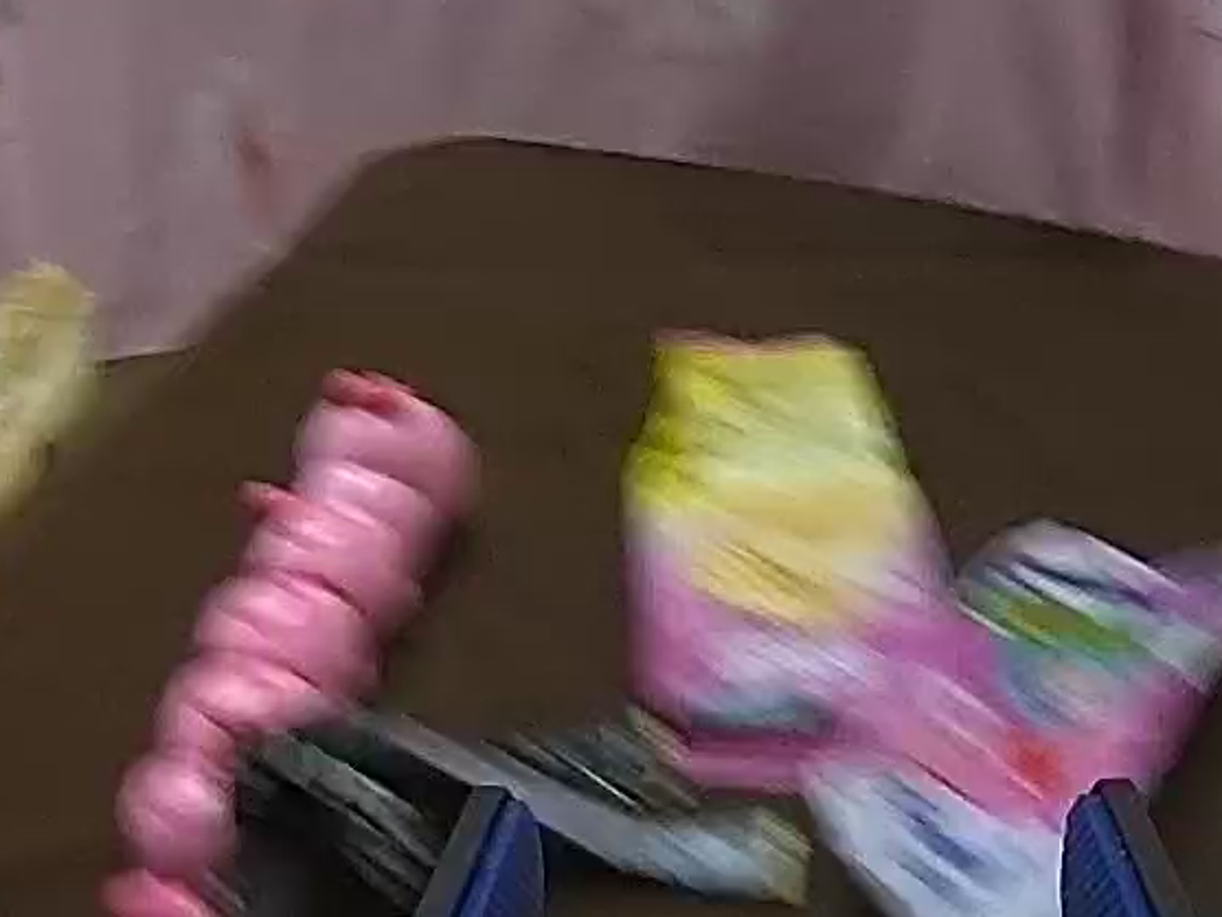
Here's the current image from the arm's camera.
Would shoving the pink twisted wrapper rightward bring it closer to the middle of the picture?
Yes
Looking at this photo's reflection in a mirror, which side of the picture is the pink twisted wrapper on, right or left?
Right
